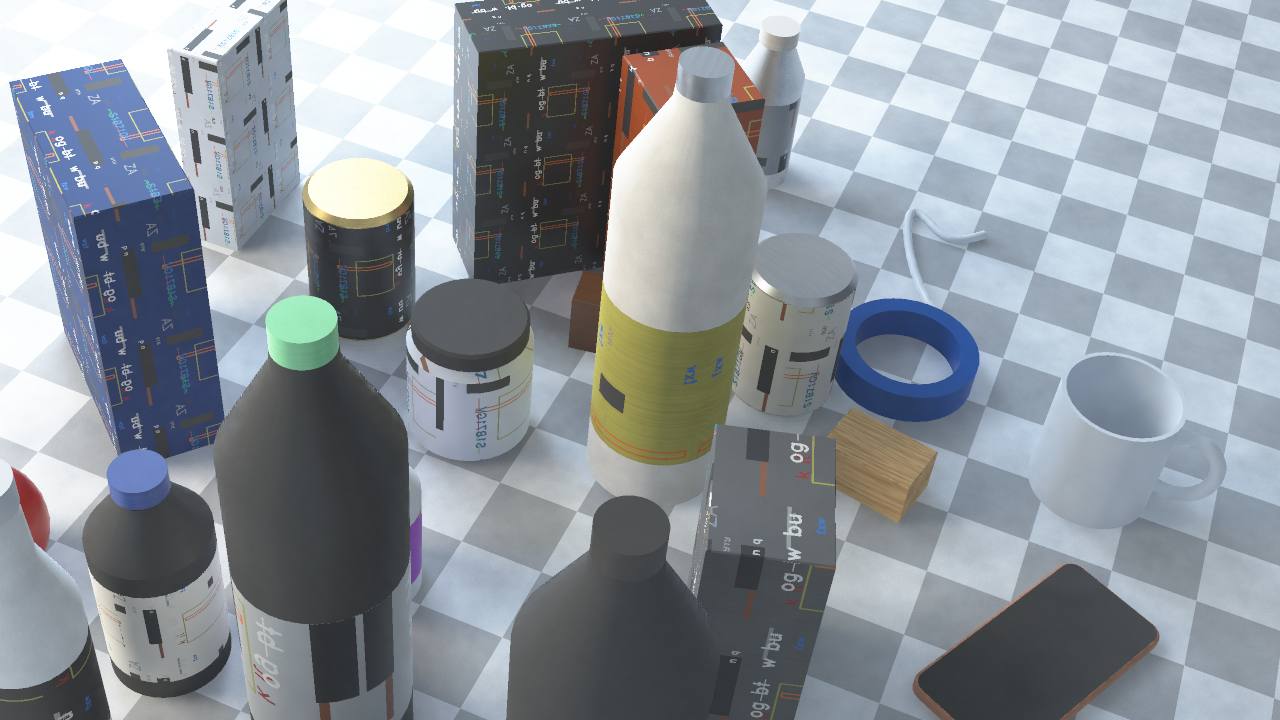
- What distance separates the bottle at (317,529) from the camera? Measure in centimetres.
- It's 70.4 cm away.
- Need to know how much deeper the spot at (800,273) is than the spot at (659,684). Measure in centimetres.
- Just about 40.8 cm.
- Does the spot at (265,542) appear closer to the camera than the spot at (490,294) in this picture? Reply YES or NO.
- YES.
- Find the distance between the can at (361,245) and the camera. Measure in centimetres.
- Depth: 104.9 cm.
